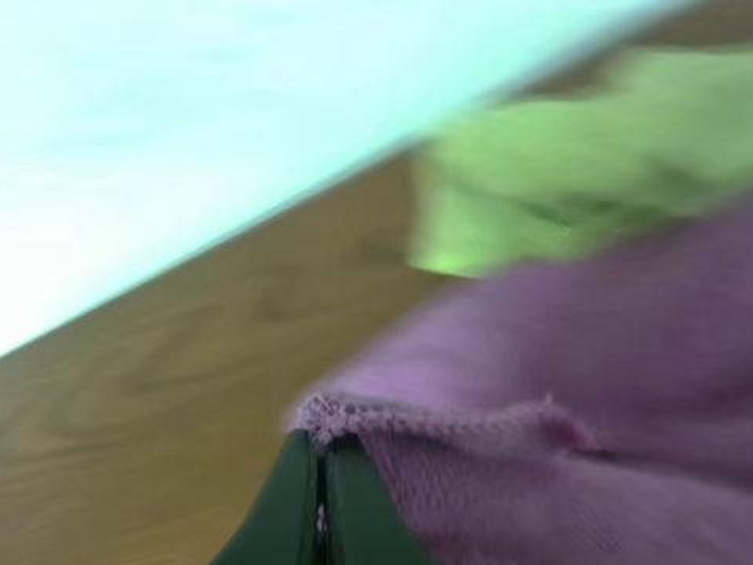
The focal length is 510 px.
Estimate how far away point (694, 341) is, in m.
0.217
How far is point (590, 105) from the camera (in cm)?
26.0
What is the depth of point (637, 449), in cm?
21.5
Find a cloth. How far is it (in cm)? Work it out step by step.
Pixel: (556, 174)
Edges: (596, 89), (643, 231)
Apparent span = √((643 − 596)² + (231 − 89)²) = 150 px
Actual span ≈ 7.7 cm
Depth = focal length × actual span ÷ apparent span = 510 × 7.7 ÷ 150 = 26.2 cm
